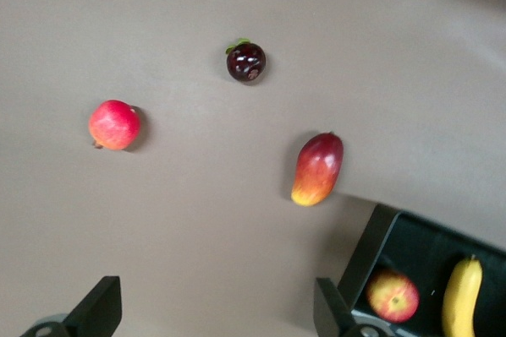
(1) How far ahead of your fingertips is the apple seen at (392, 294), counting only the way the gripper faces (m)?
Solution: Looks like 0.318 m.
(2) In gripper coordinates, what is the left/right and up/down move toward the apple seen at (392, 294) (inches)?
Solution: Go 9.6 in to the right and 6.1 in down.
